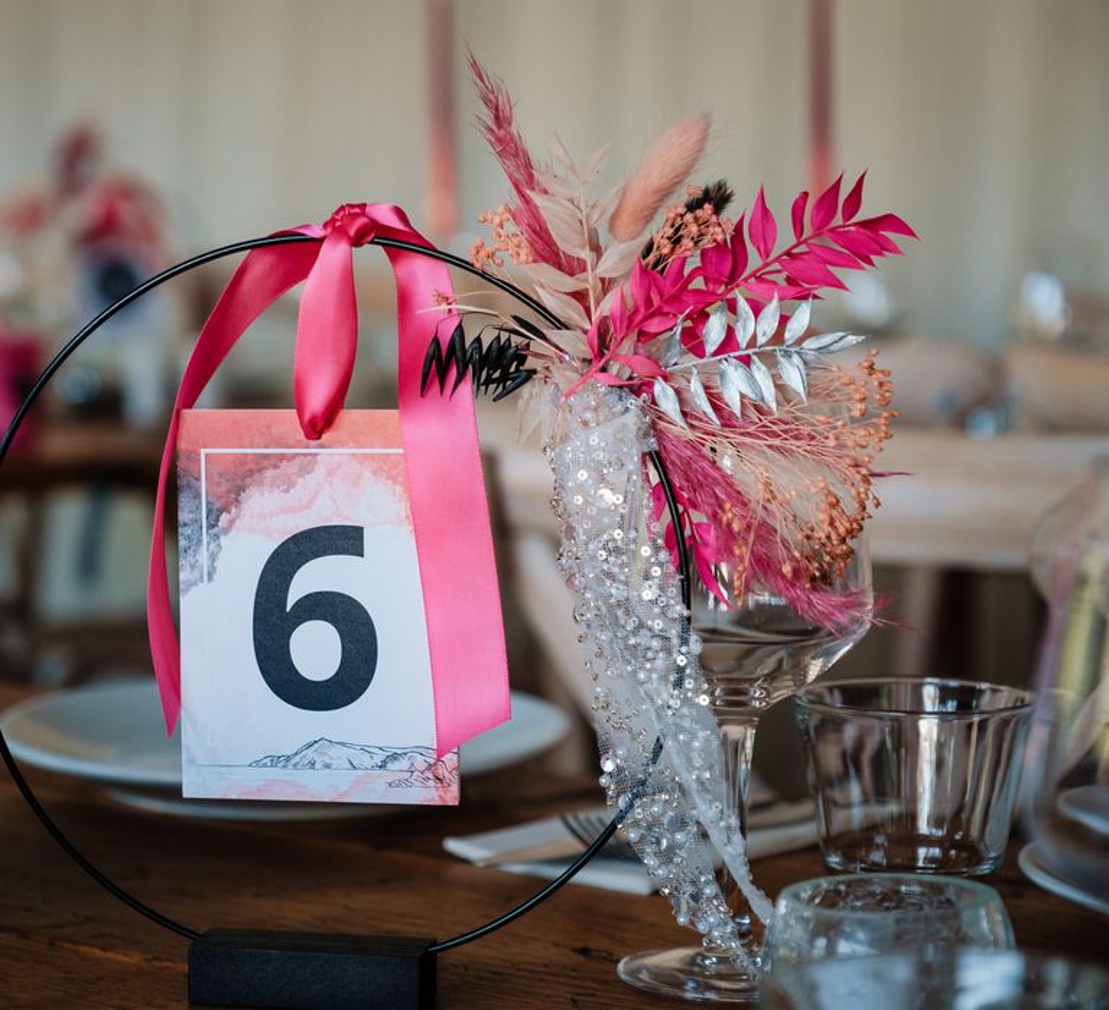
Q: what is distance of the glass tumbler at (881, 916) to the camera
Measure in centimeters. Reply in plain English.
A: I'd estimate 69.2 cm.
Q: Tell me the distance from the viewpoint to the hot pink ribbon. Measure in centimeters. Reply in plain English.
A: 80.5 cm.
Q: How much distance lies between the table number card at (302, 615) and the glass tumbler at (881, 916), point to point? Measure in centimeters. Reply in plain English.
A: It comes to 25.5 cm.
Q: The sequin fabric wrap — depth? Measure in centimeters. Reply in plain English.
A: Somewhere near 77.9 cm.
